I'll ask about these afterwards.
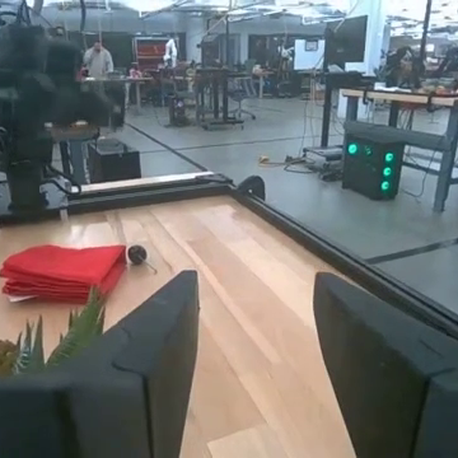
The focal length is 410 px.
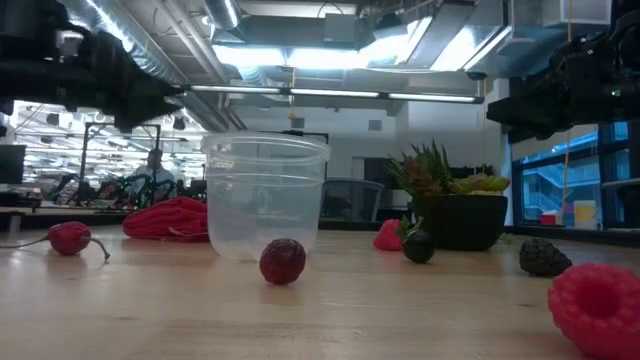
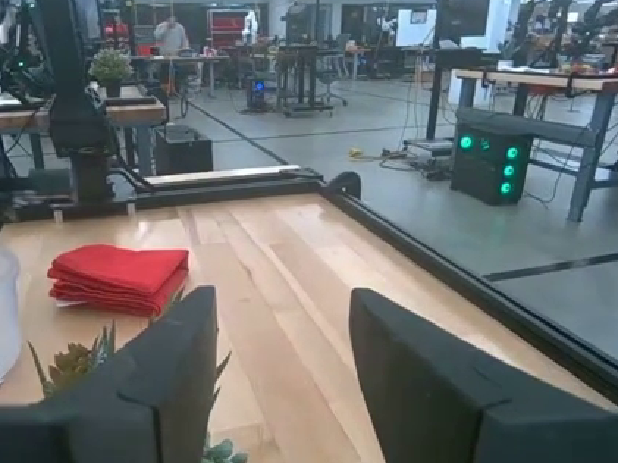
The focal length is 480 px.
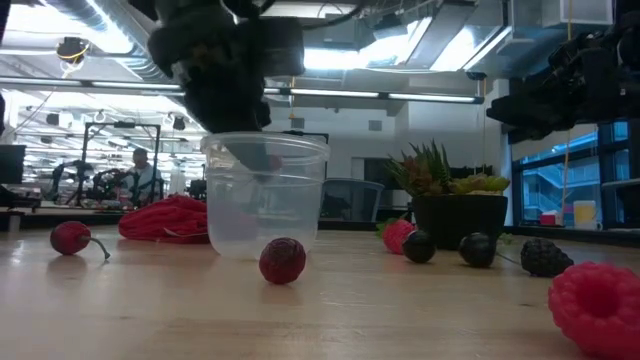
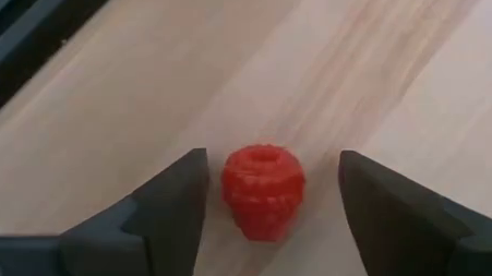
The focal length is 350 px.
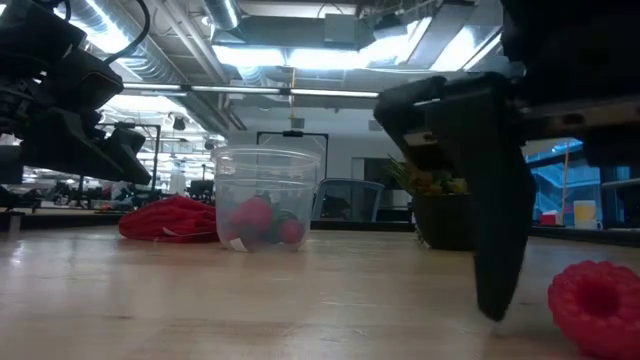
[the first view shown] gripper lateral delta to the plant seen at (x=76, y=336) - left by 3.6 in
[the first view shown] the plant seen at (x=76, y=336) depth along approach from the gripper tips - 3.8 in
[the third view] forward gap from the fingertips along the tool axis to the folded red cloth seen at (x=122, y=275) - 13.6 in
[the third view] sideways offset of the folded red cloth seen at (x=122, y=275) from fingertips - left by 5.3 in
